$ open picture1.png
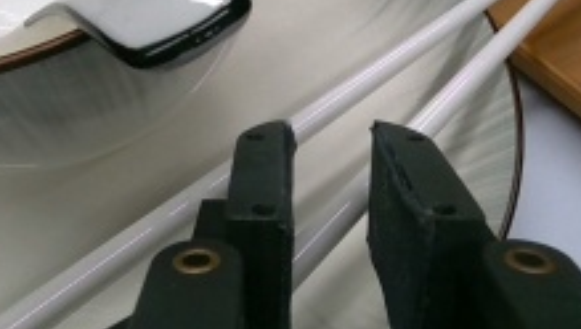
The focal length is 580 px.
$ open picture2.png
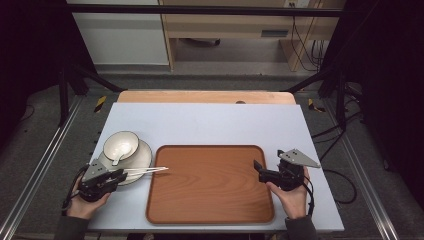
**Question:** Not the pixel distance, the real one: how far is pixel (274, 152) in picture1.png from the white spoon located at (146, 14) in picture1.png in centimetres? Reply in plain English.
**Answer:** distance from pixel (274, 152) in picture1.png to the white spoon located at (146, 14) in picture1.png is roughly 3.0 cm

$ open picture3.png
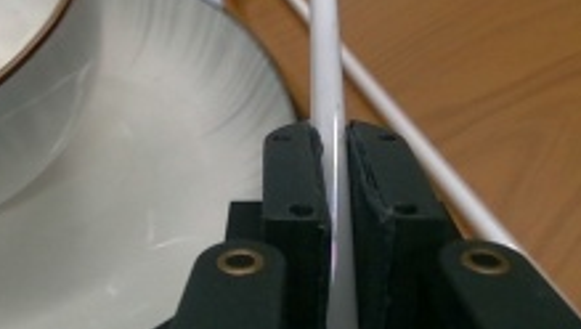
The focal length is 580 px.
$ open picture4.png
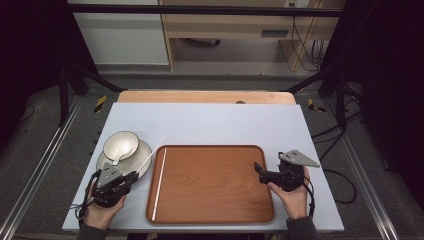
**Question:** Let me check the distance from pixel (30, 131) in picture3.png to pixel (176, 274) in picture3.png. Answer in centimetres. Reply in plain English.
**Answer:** The straight-line distance between pixel (30, 131) in picture3.png and pixel (176, 274) in picture3.png is 5.6 cm.

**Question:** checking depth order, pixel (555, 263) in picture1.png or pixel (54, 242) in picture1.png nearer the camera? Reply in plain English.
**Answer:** Out of pixel (555, 263) in picture1.png and pixel (54, 242) in picture1.png, closest to the camera is pixel (555, 263) in picture1.png.

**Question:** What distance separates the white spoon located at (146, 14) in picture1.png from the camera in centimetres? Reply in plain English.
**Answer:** Relative to the camera, the white spoon located at (146, 14) in picture1.png sits at a depth of 6.8 cm.

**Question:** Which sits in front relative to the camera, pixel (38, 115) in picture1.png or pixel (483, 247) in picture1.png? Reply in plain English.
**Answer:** Out of pixel (38, 115) in picture1.png and pixel (483, 247) in picture1.png, closest to the camera is pixel (483, 247) in picture1.png.

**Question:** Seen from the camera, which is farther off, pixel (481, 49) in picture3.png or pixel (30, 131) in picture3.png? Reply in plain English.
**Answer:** Measured from the camera, the farther of pixel (481, 49) in picture3.png and pixel (30, 131) in picture3.png is pixel (481, 49) in picture3.png.

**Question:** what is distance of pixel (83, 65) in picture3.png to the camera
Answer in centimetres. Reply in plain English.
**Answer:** In camera coordinates, pixel (83, 65) in picture3.png has a depth of 14.5 cm.

